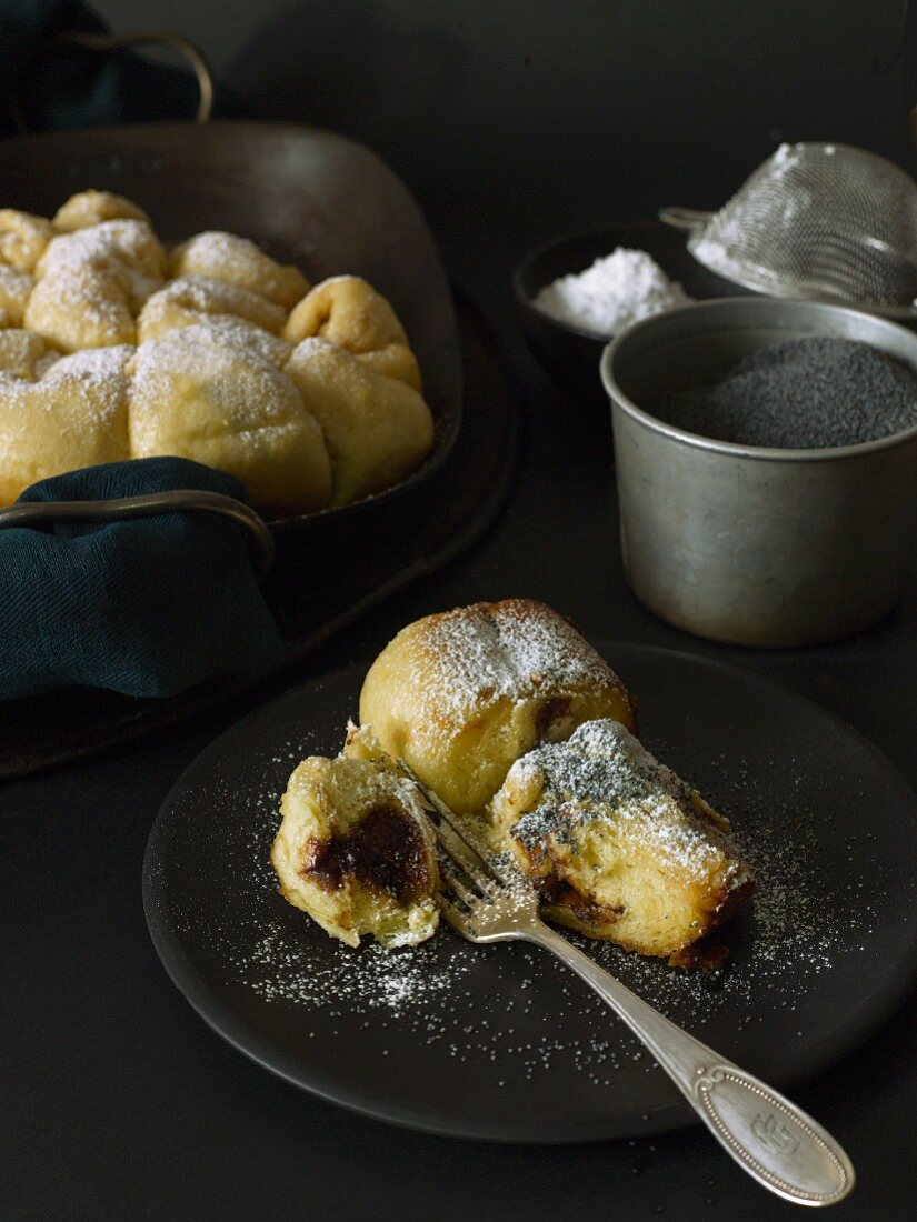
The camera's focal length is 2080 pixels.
Farther one, the spot at x=847, y=212 or the silver fork at x=684, y=1055? -> the spot at x=847, y=212
Farther one, the dumpling in baking dish at x=228, y=417 or the halved dumpling at x=620, y=842? -> the dumpling in baking dish
Farther one, the spot at x=203, y=887 or the spot at x=651, y=391? -> the spot at x=651, y=391
depth from camera for the spot at x=271, y=397
Measure in centimeters. A rough figure will do. -> around 68 centimetres
Could you tell me how far apart the dumpling in baking dish at x=228, y=417 and the halved dumpling at x=620, y=842 really are in centimeters? A rough figure will do. -> around 22 centimetres
Can you estimate how far the spot at x=271, y=397 is from the silver fork at x=684, y=1055 in centimeters? A rough figure will do. -> around 28 centimetres
What is the direct line distance between the spot at x=651, y=391 and the spot at x=203, y=887 in centimeters? A rough figure will do. -> around 27 centimetres
